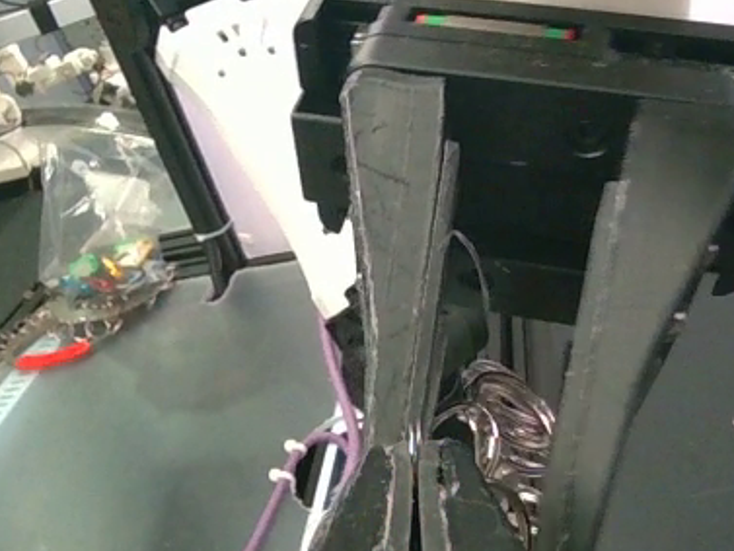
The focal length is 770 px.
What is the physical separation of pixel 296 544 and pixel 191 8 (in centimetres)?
33.7

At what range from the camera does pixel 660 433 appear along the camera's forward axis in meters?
0.485

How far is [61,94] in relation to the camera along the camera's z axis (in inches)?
48.42

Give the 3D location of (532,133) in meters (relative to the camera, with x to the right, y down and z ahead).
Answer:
(0.030, -0.026, 0.136)

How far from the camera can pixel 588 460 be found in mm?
105

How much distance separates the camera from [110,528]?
56.1 cm

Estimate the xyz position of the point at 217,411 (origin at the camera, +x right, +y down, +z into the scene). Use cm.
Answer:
(-12.2, 11.0, 63.7)

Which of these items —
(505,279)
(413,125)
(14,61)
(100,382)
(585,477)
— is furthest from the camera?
(14,61)

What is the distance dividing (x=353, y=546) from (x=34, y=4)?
835 mm

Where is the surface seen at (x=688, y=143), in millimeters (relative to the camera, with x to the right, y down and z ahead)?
(51, -21, 118)

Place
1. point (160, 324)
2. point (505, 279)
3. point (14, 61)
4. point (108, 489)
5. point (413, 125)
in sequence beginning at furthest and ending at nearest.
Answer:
point (14, 61) → point (160, 324) → point (108, 489) → point (505, 279) → point (413, 125)

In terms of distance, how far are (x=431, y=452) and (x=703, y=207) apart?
0.059m

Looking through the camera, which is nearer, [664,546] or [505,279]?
[505,279]

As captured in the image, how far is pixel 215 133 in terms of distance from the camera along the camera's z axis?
2.498 feet

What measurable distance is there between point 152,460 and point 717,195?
1.844 ft

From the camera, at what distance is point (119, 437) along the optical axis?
0.645 m

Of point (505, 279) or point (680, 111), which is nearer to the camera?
point (680, 111)

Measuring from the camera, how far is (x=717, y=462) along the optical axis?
0.455 m

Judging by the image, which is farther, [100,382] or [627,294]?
[100,382]

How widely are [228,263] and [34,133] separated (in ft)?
0.901

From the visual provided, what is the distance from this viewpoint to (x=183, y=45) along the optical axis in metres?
0.427

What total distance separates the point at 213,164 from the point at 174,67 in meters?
0.347

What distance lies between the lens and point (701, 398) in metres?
0.498
